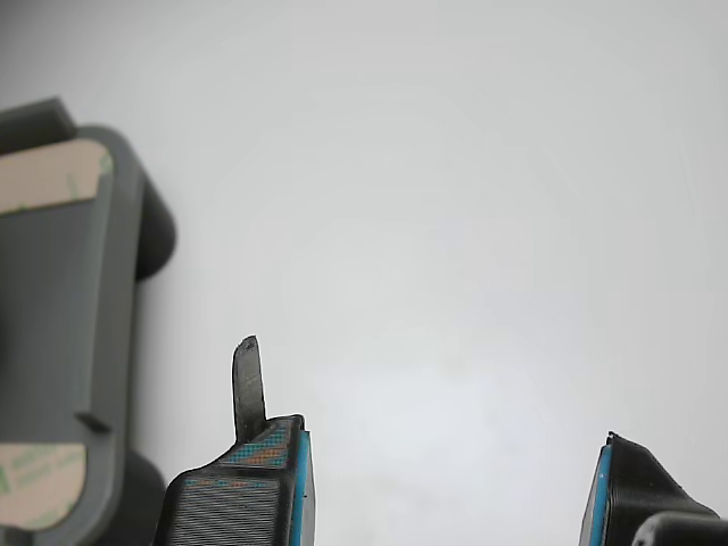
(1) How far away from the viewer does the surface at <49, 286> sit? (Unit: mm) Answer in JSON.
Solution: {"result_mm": 267}
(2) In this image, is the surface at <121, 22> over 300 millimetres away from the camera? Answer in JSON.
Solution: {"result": true}
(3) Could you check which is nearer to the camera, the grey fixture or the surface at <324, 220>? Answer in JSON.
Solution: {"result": "grey fixture"}
